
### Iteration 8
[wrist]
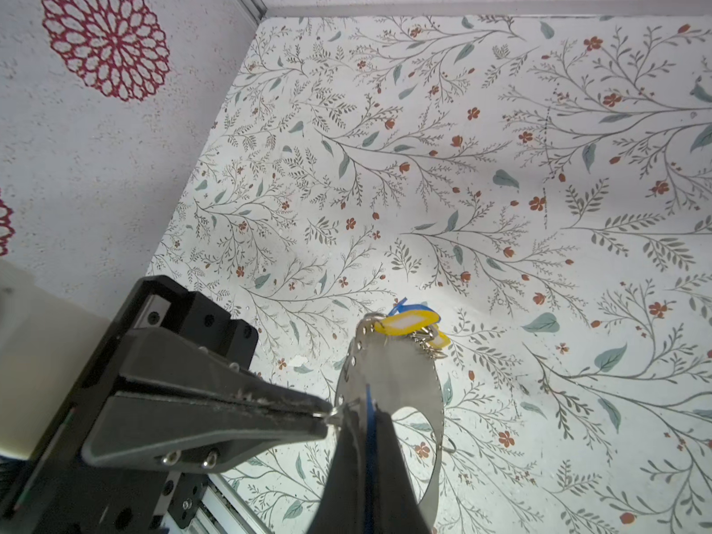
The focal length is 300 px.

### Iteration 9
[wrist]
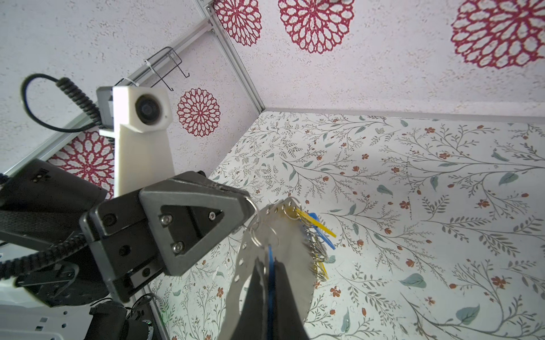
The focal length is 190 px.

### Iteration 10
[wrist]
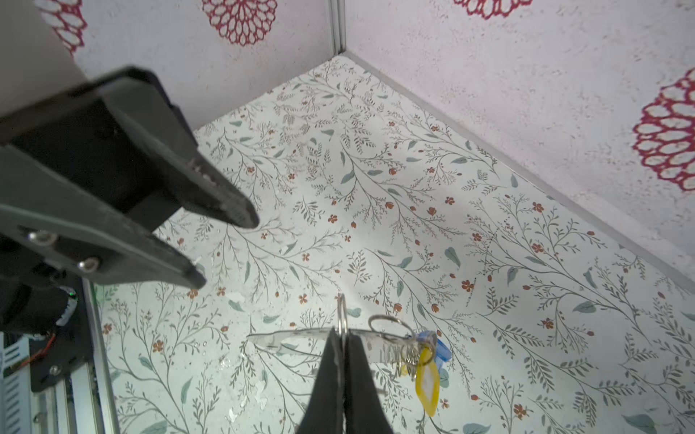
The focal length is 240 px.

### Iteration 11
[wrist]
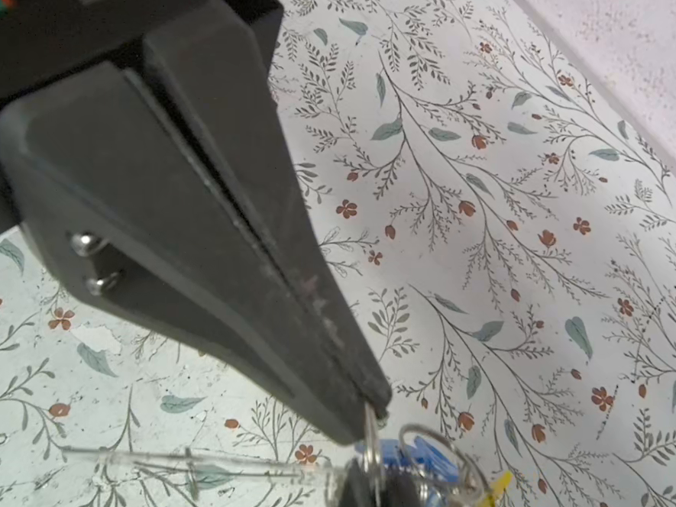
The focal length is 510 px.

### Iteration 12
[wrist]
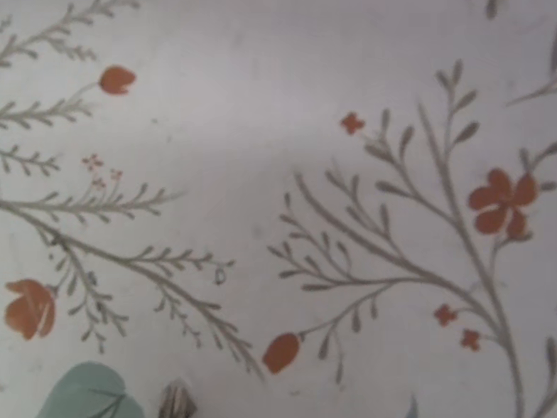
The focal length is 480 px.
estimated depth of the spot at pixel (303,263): 9.7 centimeters
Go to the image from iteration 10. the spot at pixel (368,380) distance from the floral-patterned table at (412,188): 41.2 centimeters
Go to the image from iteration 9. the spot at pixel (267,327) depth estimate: 6.6 centimeters
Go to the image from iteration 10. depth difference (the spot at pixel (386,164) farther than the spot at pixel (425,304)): 13.2 centimeters
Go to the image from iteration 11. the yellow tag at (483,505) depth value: 33.0 centimeters
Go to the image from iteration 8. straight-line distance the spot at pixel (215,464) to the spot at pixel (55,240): 61.5 centimeters
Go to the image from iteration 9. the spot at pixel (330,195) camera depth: 45.0 centimeters
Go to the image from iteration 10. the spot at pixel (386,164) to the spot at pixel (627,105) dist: 34.6 centimeters
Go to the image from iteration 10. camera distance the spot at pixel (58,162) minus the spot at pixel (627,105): -23.1 centimeters
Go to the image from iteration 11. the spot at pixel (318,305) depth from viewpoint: 9.9 centimeters
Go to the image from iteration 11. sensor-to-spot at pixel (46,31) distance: 8.4 centimeters
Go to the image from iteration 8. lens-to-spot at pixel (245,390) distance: 11.5 centimeters
